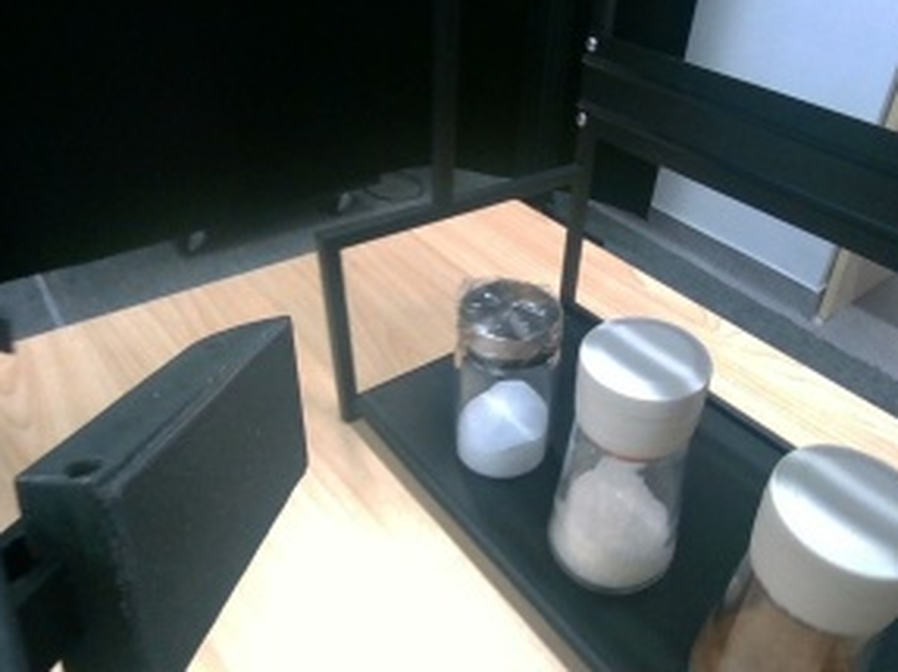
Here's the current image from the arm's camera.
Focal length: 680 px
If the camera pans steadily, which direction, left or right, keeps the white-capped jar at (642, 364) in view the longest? right
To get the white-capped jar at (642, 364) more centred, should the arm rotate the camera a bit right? yes
